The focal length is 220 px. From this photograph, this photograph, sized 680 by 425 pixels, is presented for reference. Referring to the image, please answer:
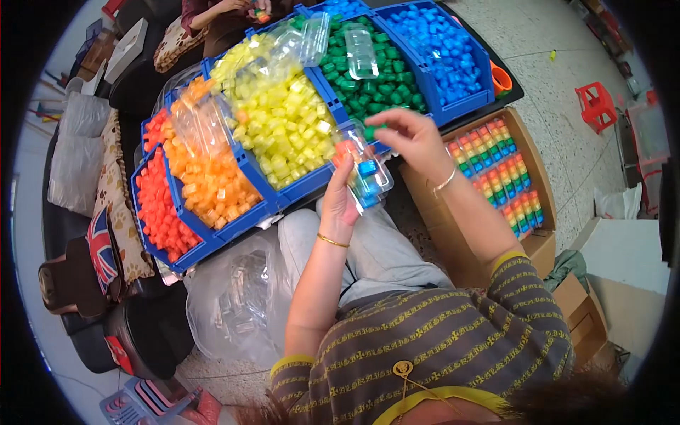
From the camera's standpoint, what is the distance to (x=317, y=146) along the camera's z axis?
417 mm

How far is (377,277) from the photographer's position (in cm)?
49.0

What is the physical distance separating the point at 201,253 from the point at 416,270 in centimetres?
53.7

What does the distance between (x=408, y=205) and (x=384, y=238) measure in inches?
18.63

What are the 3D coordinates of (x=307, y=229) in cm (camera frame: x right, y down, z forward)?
(-8.4, 3.6, 48.2)

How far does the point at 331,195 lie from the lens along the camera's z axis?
1.137 ft

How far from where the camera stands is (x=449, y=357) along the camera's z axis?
17.9cm

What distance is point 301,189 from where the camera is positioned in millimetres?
446

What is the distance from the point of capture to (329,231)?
0.357 meters

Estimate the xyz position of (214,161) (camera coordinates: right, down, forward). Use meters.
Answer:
(-0.264, -0.106, 0.374)

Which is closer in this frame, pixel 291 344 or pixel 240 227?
pixel 291 344

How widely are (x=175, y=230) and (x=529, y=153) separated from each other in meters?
1.019

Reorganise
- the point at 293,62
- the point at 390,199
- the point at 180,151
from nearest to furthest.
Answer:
the point at 293,62 → the point at 180,151 → the point at 390,199

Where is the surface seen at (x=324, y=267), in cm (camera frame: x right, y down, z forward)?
(-3.4, 8.9, 35.0)

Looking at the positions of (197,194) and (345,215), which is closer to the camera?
(345,215)

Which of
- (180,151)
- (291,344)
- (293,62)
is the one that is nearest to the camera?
(291,344)

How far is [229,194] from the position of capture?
407 mm

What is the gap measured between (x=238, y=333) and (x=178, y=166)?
0.747 meters

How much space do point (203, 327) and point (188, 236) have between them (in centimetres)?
48.3

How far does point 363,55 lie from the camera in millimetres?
341

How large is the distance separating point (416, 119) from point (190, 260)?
611 mm

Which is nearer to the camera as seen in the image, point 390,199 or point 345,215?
point 345,215

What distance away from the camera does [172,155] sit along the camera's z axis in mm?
367
